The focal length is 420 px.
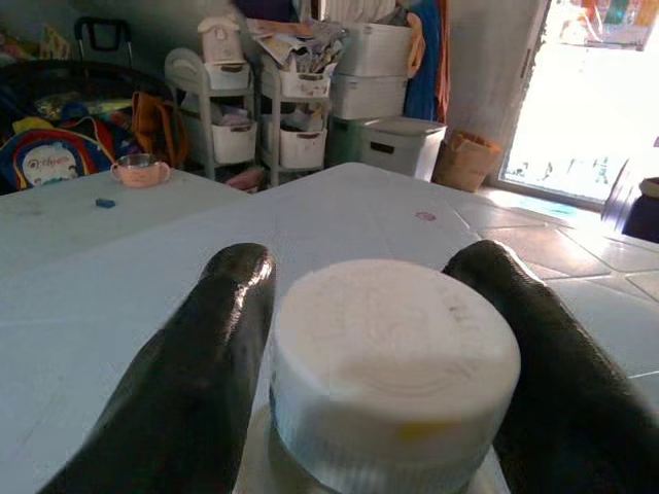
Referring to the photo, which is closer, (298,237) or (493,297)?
(493,297)

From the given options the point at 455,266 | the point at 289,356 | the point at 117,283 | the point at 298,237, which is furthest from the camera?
the point at 298,237

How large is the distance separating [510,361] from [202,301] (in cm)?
4.9

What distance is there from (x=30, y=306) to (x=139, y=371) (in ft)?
0.93

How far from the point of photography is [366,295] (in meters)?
0.07

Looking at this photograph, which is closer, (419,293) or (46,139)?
(419,293)

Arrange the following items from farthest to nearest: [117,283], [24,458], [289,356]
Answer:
1. [117,283]
2. [24,458]
3. [289,356]

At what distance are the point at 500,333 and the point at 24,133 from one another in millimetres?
1488

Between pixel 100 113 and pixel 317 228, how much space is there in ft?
4.02

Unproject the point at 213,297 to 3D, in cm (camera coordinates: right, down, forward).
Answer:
(-2.0, 0.9, 7.0)

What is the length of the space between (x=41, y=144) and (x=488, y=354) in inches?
57.74

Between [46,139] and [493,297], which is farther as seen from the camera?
[46,139]

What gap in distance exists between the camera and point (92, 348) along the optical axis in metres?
0.25

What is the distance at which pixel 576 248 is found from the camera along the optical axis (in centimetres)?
46.4

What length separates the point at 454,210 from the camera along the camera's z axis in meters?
0.54

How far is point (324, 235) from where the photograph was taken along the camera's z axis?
0.43m

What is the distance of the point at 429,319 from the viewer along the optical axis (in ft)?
0.21

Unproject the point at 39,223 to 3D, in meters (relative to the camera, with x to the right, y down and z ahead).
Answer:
(-0.616, -0.040, 0.880)

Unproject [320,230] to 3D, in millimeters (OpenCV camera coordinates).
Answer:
(-9, -13, 440)

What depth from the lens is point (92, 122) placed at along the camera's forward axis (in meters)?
1.32

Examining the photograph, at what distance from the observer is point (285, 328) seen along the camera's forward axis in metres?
0.07

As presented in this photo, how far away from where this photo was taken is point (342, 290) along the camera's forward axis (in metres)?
0.07

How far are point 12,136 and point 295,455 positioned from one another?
5.044 ft
